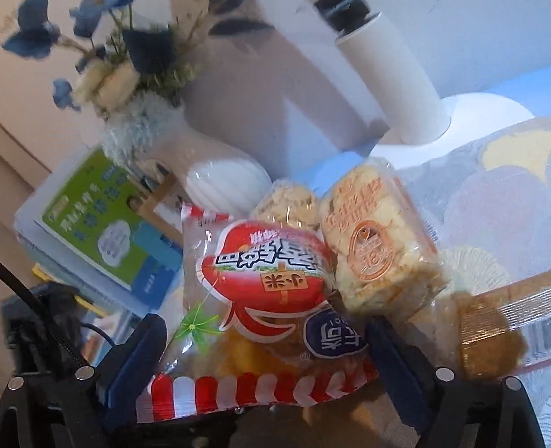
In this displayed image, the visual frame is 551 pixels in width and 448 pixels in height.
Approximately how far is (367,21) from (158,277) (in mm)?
467

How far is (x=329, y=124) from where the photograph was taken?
28.6 cm

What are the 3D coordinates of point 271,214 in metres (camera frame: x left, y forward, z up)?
(0.004, 0.252, 0.009)

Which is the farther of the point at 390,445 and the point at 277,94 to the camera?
the point at 277,94

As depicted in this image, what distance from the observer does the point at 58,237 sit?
32.6 cm

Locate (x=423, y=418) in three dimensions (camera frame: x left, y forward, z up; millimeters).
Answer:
(-42, 52, -52)

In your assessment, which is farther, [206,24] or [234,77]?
[234,77]

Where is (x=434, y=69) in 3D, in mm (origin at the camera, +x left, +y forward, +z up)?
(-151, 194, 148)

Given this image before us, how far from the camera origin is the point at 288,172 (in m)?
0.35

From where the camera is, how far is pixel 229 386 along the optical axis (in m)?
0.08

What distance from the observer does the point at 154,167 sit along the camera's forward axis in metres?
0.39

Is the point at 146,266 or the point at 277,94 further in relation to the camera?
the point at 146,266

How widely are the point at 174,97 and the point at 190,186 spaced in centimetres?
10.3

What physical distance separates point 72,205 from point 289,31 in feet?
1.31

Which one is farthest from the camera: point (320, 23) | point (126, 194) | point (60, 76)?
point (126, 194)

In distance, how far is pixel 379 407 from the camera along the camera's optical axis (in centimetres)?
9.7

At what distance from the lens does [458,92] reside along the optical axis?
19.9 cm

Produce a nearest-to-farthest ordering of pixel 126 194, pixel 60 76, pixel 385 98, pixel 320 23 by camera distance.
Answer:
pixel 385 98
pixel 320 23
pixel 60 76
pixel 126 194

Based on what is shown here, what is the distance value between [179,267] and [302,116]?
0.34 m

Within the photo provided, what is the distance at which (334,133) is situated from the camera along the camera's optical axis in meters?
0.29

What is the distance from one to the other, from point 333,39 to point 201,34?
0.421ft

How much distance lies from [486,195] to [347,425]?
5.26 inches

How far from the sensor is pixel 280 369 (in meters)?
0.09
